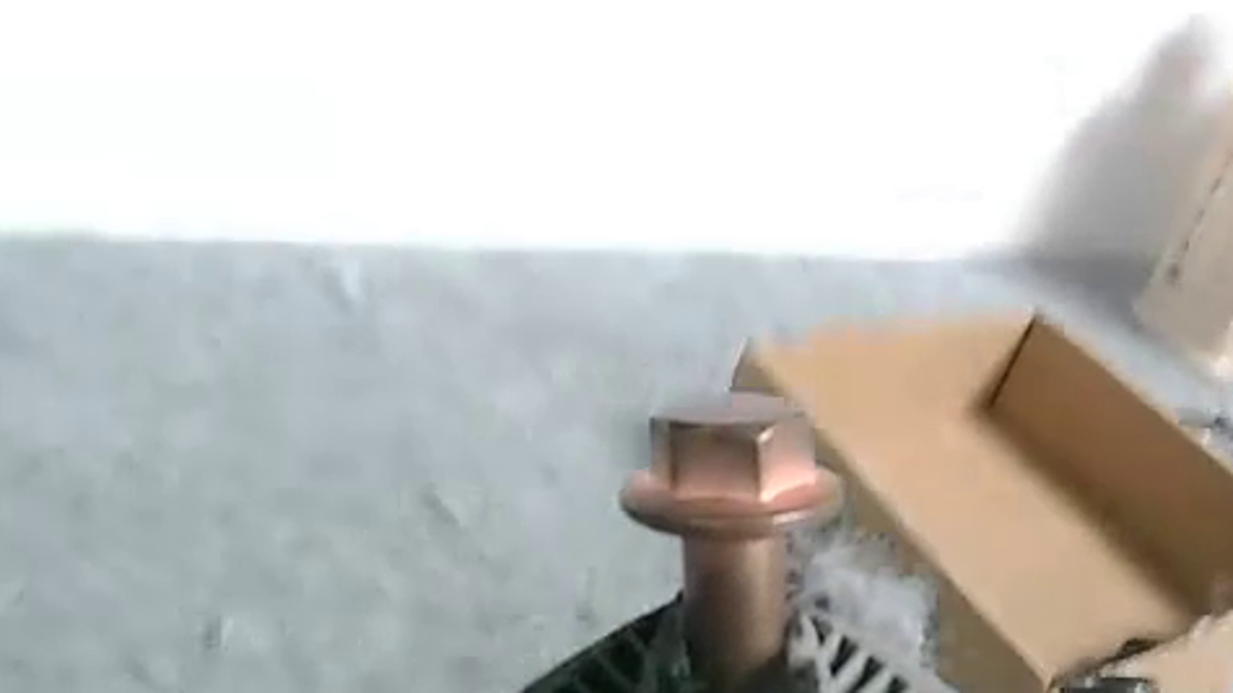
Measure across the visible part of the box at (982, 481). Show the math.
Physical span ≈ 17.9 cm
Endpoints: (812, 336), (1224, 688)
Span in pixels = √((1224 - 812)² + (688 - 336)²) = 542 px
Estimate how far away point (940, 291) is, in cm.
58.7
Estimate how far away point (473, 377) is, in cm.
42.2
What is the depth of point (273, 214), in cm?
45.1
